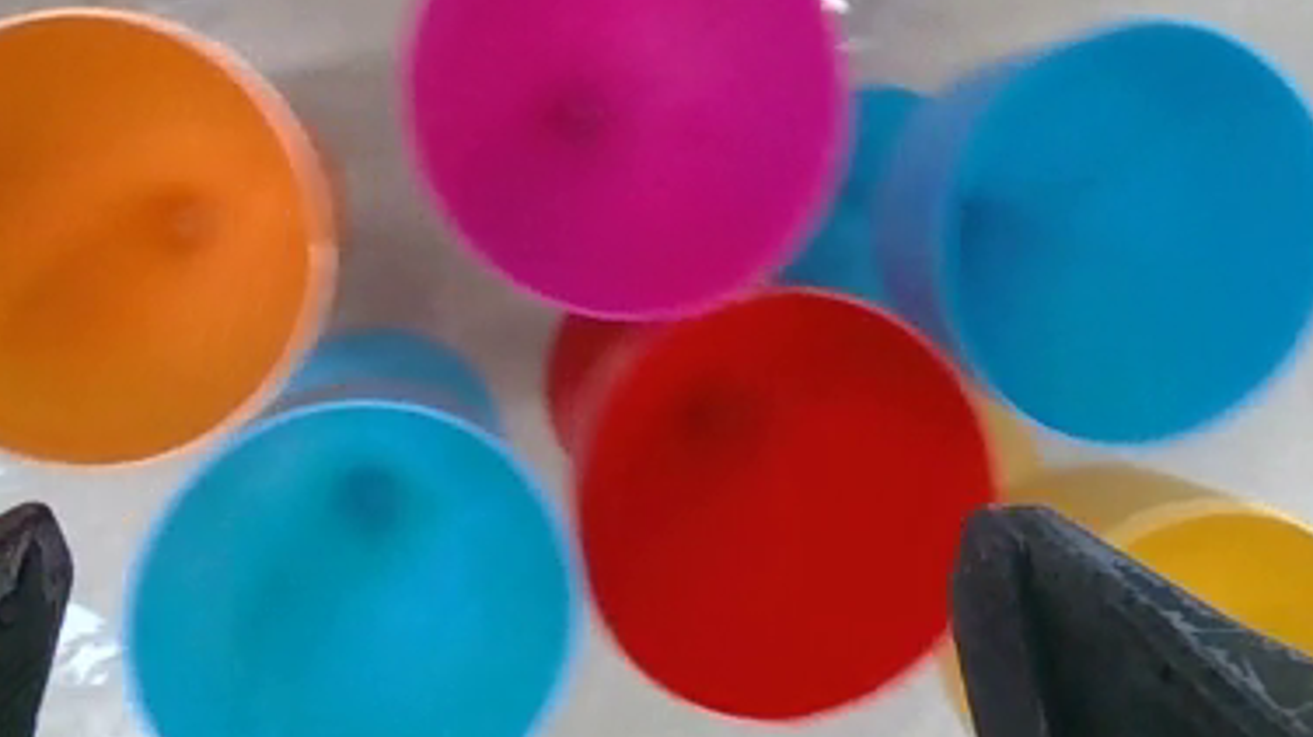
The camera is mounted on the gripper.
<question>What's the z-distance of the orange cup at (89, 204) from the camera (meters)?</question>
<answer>roughly 0.349 meters</answer>
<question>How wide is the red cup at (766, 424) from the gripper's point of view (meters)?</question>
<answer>roughly 0.082 meters</answer>
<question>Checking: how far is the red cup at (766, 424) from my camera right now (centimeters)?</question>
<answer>roughly 31.4 centimeters</answer>
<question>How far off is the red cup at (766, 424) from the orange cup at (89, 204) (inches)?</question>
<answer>roughly 6.5 inches</answer>
